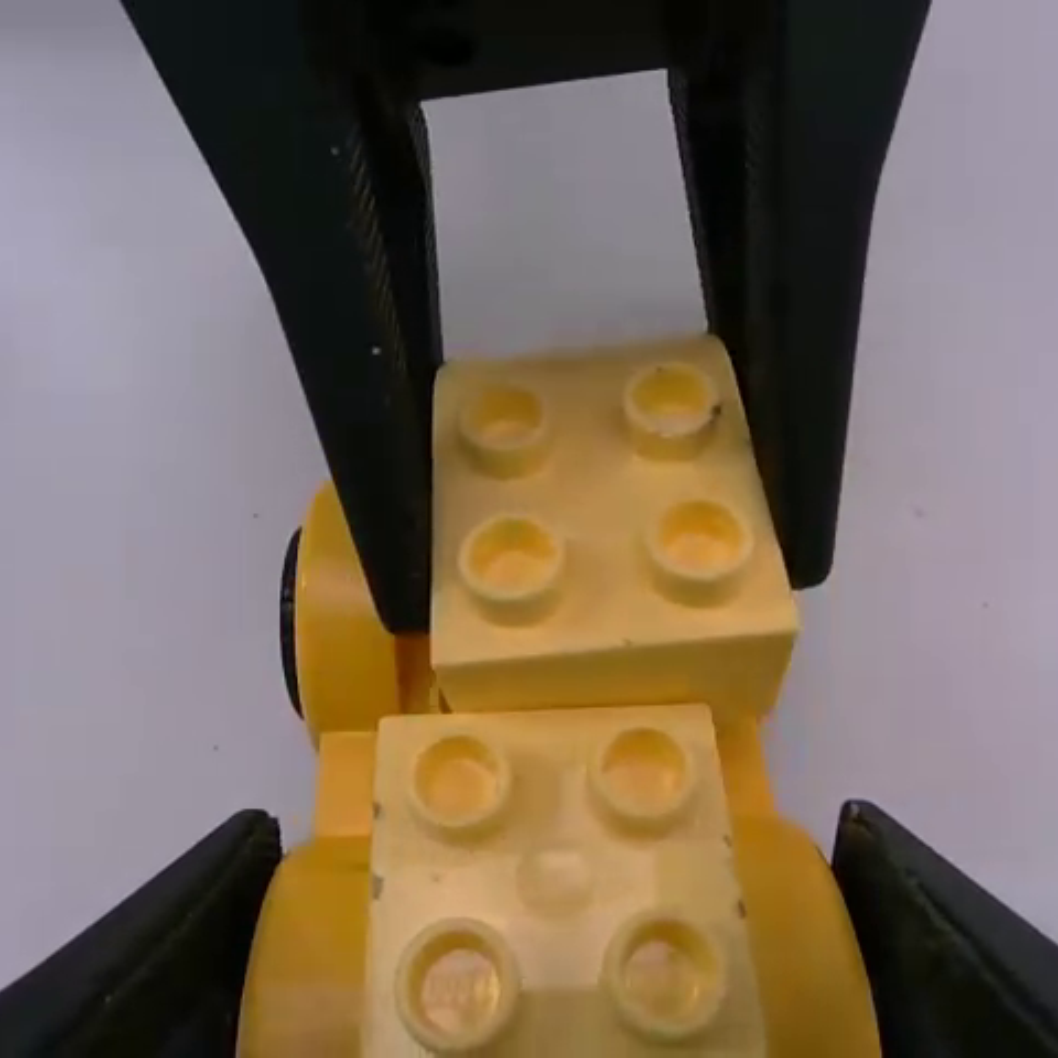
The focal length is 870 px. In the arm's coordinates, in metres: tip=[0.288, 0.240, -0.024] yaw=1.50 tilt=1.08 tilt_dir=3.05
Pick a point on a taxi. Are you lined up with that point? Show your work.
Taxi: at (799, 959)
Going straight down, the gripper lands at: (553, 856)
Gap right in the image ~ 0.021 m
Gap up in the image ~ -0.014 m
Image right, in the arm's axes = (cos(yaw), sin(yaw)) = (cos(1.50), sin(1.50)) = (0.071, 0.997)
Image up, in the arm's axes = (-sin(yaw), cos(yaw)) = (-0.997, 0.071)
Move = gap right * image right + gap up * image up = 0.021 * (0.071, 0.997) + (-0.014) * (-0.997, 0.071) = (0.015, 0.020) m
Goal = tip + move = (0.288, 0.240) + (0.015, 0.020) = (0.303, 0.260) m
Distance to move = sqrt(0.015**2 + 0.020**2) = 0.025 m
Lined up (within 0.02 m)? 0.025 >= 0.02, so no
